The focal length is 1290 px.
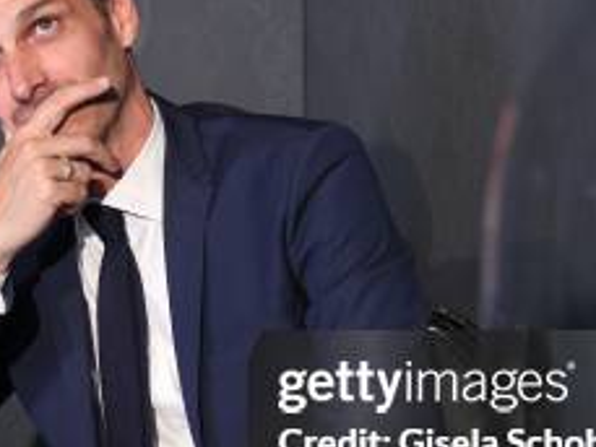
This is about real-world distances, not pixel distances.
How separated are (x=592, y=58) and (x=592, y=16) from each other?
0.09ft

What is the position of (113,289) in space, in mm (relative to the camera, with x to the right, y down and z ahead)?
(-219, 79, 1527)

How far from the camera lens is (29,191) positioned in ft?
4.81

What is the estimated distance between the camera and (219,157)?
1665 millimetres

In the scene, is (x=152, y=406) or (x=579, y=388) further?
(x=152, y=406)

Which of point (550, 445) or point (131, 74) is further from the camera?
point (131, 74)

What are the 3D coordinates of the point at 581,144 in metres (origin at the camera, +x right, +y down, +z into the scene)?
(0.13, -0.04, 0.64)

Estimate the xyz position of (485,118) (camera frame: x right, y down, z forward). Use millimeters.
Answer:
(291, -166, 2109)

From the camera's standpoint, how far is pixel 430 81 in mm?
2331

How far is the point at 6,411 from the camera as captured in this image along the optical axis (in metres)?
2.87

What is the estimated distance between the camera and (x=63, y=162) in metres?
1.50

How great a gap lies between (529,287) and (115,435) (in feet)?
3.14

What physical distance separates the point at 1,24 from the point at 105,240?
0.33 m

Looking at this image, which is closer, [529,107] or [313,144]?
[529,107]

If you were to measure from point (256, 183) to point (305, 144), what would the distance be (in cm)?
9

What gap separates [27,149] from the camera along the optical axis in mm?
1500

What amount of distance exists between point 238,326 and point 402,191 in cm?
96

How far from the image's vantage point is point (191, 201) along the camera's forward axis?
1616 mm

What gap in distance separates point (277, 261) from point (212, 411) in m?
0.20

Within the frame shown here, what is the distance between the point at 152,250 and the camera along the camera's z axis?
166 cm

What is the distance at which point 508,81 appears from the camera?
200cm
